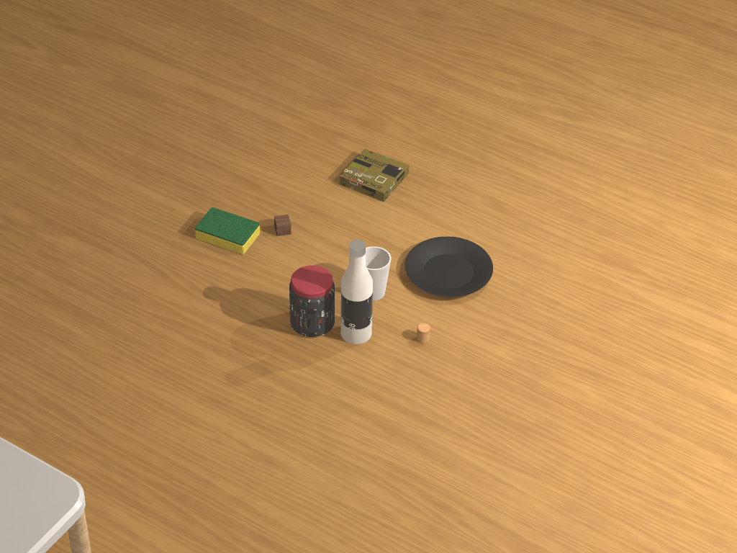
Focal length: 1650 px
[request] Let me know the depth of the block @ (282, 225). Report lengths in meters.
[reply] It's roughly 3.38 meters from the lens.
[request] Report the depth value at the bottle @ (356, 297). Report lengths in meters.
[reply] Depth: 3.09 meters.
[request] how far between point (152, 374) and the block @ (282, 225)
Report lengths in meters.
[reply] Just about 0.46 meters.
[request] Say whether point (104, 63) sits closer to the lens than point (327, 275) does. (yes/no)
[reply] No.
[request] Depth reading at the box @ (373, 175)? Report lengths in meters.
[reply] 3.51 meters.
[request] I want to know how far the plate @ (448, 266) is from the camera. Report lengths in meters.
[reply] The camera is 3.34 meters from the plate @ (448, 266).
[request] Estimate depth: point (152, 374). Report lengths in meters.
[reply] Depth: 3.12 meters.
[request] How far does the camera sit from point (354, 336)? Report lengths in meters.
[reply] The depth is 3.17 meters.
